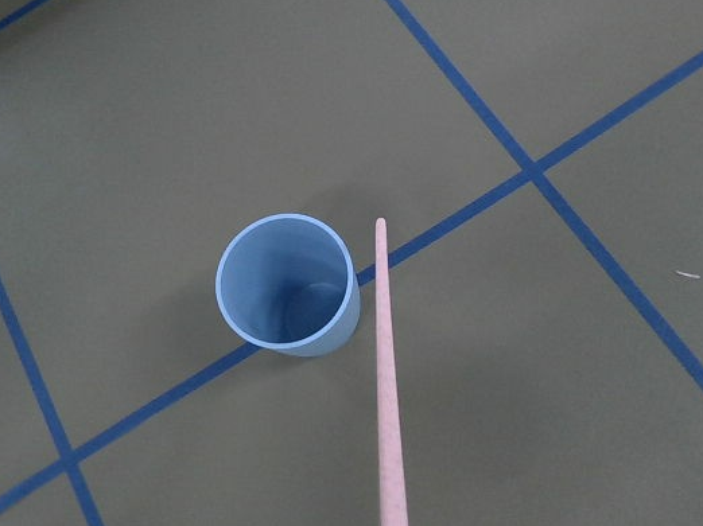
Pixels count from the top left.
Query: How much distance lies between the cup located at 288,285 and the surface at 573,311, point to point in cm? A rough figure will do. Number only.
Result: 19
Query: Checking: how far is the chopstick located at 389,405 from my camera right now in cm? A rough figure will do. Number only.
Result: 22
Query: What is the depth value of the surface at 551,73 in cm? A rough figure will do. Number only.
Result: 47
